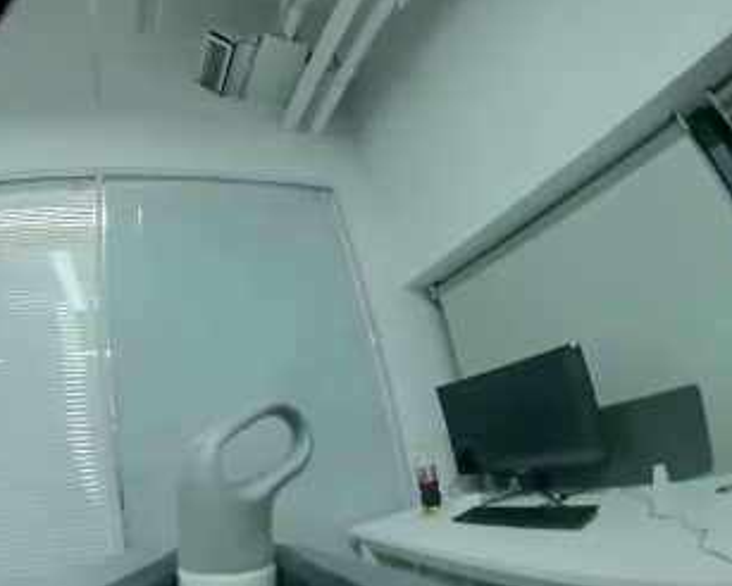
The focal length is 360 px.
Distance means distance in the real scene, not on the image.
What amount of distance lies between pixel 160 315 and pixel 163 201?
0.55 metres

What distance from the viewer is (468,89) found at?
1.58 metres

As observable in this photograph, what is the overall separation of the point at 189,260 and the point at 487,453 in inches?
53.77

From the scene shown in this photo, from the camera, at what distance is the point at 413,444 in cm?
151.6

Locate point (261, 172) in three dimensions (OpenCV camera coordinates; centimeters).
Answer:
(-48.4, -60.7, 173.8)

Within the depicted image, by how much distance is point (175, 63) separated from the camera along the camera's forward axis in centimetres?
185.9

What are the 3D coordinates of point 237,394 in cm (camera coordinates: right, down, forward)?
(-45.6, 36.1, 120.8)

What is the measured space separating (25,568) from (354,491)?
1227mm

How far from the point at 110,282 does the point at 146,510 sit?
0.85 meters

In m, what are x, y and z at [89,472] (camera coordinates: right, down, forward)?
(-0.844, 0.547, 0.804)

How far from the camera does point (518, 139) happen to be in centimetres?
140.0

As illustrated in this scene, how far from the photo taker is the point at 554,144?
1284 mm

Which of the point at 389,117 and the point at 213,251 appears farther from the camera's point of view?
the point at 389,117

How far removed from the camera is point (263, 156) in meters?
1.81

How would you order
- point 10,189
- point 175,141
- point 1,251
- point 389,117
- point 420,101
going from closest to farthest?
1. point 1,251
2. point 10,189
3. point 175,141
4. point 420,101
5. point 389,117

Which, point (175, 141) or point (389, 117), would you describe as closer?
point (175, 141)

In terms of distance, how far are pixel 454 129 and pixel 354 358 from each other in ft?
3.60

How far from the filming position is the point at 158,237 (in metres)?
1.32

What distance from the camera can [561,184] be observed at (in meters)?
1.34

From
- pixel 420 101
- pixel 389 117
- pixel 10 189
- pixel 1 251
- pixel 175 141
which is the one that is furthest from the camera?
pixel 389 117

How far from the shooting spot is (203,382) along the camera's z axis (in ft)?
3.80

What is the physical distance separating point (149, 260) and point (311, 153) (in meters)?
1.12

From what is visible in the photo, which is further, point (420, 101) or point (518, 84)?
point (420, 101)
